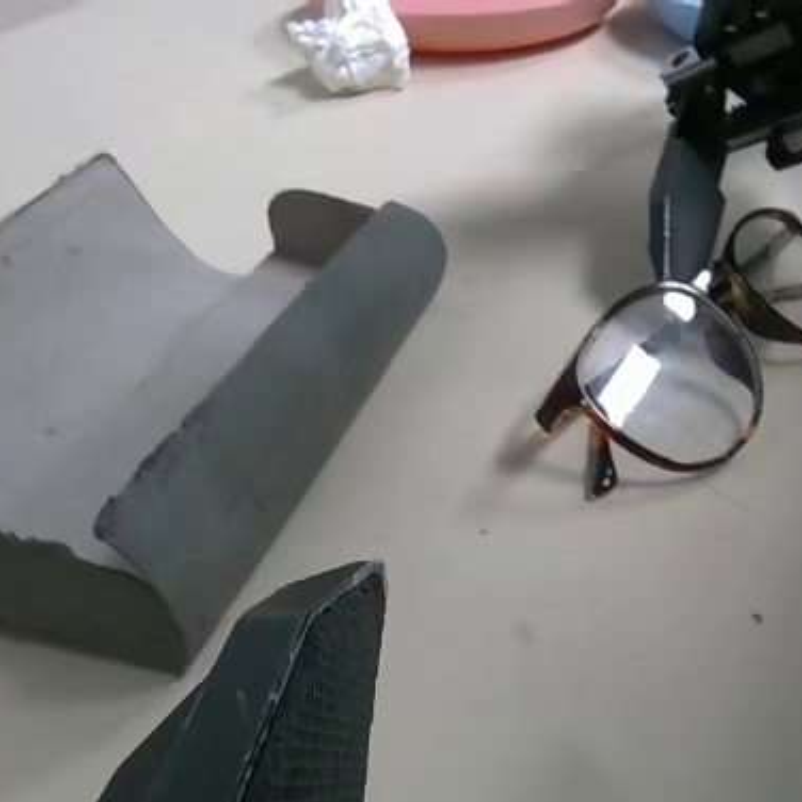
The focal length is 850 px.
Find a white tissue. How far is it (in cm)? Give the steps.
Pixel: (353, 47)
Endpoints: (299, 46), (408, 46)
Size in the image = 408 - 299 = 109 px
Physical size ≈ 5.4 cm
Distance = focal length × physical size / size in the image = 850 × 5.4 / 109 = 42.1 cm
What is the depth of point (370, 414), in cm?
23.0
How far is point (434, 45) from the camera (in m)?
0.442
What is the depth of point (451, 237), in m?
0.300
